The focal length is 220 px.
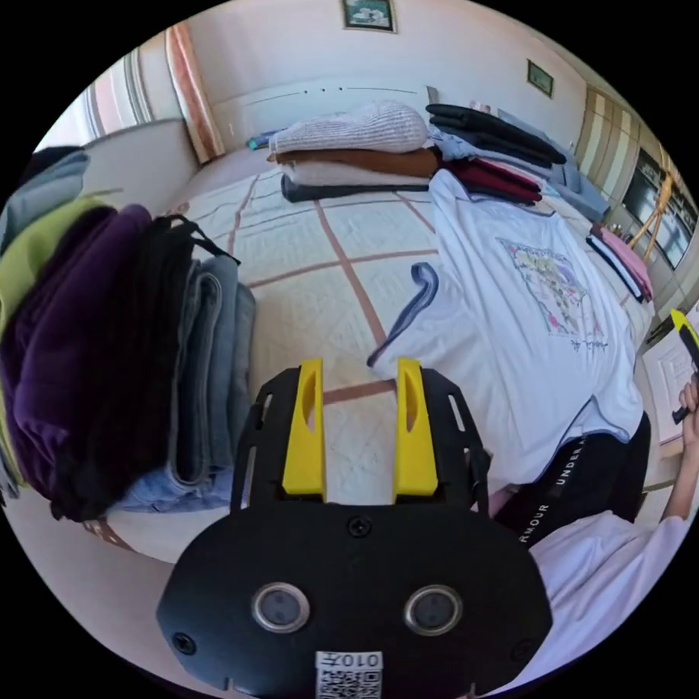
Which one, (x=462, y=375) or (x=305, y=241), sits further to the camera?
(x=305, y=241)

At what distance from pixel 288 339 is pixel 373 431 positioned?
142mm

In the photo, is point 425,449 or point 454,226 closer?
point 425,449

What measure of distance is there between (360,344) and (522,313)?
9.48 inches

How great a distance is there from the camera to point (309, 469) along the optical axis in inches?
2.52

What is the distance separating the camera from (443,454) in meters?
0.067

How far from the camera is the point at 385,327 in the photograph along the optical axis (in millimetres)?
248

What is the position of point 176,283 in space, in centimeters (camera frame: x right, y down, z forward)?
(-15.7, -6.2, 15.5)

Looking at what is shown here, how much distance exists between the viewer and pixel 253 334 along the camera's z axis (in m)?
0.258

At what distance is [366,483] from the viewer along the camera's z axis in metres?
0.167

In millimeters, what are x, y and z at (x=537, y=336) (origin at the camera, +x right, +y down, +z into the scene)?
(261, -22, 231)

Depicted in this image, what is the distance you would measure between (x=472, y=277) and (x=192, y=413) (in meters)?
0.365

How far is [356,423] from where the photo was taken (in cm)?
19.5

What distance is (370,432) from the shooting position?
0.624 ft

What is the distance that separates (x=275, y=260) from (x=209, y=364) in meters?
0.244

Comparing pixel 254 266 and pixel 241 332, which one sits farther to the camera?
pixel 254 266

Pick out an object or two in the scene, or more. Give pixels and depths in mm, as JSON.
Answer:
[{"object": "white short-sleeve shirt", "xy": [508, 333], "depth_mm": 231}]

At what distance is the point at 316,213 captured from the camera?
1.325ft
